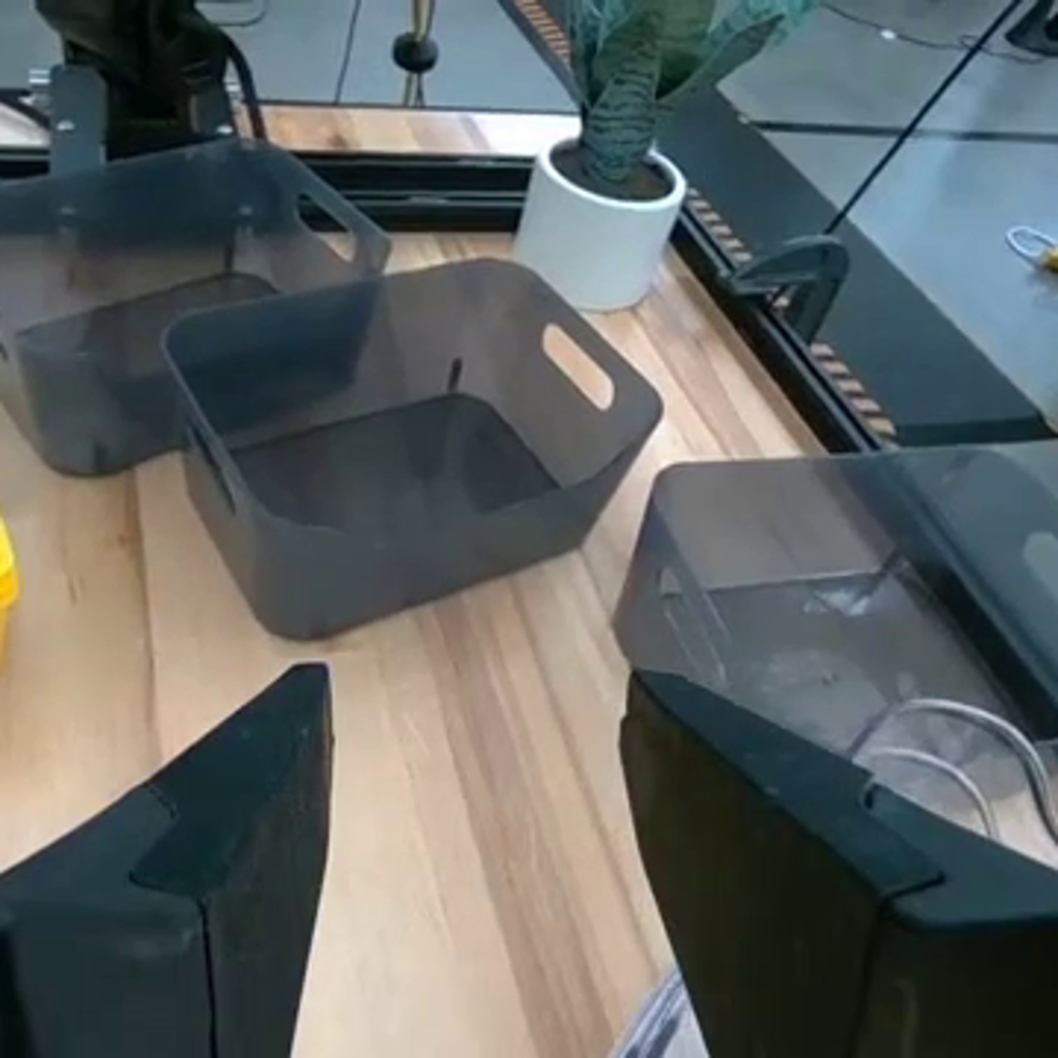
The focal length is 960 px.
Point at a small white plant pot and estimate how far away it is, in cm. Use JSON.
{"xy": [592, 236], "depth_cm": 57.5}
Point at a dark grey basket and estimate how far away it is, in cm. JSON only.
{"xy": [409, 459], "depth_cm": 49.6}
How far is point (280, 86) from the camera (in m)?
2.520
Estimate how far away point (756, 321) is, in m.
0.604
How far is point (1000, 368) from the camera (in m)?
2.115
